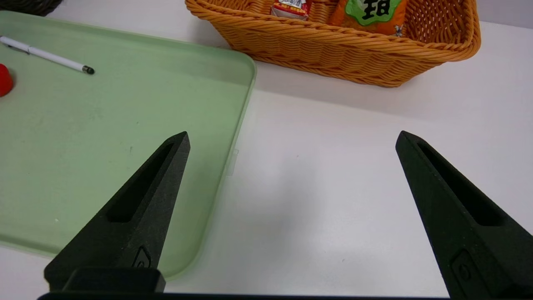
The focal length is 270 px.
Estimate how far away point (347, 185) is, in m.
0.276
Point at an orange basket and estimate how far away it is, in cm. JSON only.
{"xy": [333, 53], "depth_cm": 29.1}
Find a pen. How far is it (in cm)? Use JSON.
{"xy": [45, 55], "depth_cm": 33.6}
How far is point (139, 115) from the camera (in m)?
0.305
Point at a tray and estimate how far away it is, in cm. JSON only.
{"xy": [104, 146], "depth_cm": 28.7}
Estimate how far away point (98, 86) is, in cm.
32.3
